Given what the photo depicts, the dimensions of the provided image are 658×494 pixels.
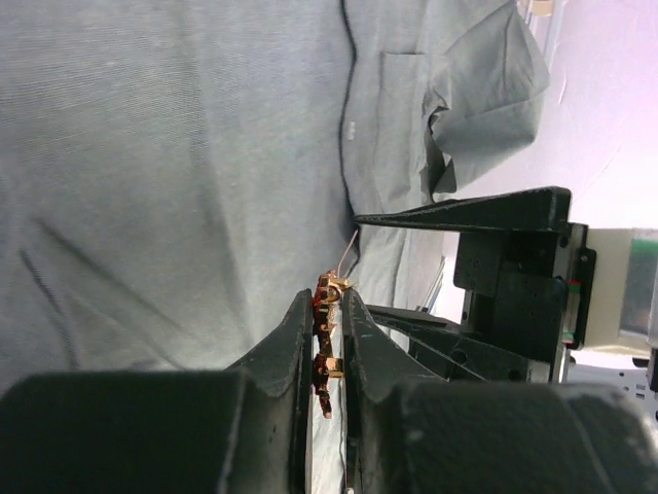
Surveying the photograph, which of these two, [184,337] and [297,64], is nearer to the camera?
[184,337]

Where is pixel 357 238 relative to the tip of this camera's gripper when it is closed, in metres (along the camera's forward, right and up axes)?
(0.144, 0.018, 0.026)

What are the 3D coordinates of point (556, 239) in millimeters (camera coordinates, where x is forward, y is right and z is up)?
(203, 112, 5)

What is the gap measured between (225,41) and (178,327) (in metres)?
0.10

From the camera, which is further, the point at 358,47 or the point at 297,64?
the point at 358,47

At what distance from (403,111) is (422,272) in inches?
13.35

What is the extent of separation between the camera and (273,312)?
0.20 m

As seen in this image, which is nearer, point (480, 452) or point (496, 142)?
point (480, 452)

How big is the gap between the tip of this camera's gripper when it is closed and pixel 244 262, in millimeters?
47

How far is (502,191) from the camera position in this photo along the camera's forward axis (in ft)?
2.65

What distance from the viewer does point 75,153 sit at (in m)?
0.10

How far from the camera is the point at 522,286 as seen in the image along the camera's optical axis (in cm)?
21.5

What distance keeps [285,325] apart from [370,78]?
0.701 ft

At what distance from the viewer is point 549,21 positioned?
684mm

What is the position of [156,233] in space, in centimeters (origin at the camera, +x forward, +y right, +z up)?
(12.5, -5.6, 0.5)

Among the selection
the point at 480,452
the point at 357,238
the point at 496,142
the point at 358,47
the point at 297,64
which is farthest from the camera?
the point at 496,142

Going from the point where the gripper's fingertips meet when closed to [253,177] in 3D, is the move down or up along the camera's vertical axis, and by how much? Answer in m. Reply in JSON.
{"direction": "up", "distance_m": 0.048}

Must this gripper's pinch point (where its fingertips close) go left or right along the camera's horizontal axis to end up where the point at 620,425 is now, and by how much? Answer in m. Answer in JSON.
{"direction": "right", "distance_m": 0.024}

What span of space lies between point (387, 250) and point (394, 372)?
312 millimetres

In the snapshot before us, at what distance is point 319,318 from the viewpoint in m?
0.13

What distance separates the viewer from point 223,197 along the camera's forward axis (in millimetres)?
153

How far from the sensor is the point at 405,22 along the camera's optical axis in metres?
0.32

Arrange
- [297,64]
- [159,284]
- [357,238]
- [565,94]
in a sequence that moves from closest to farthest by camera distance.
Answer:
[159,284], [297,64], [357,238], [565,94]

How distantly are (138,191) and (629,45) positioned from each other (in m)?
0.83

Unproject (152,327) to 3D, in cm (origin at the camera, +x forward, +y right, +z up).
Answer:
(13.0, -5.9, -2.6)

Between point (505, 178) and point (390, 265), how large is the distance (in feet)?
1.66

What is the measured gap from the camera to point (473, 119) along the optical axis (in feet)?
1.65
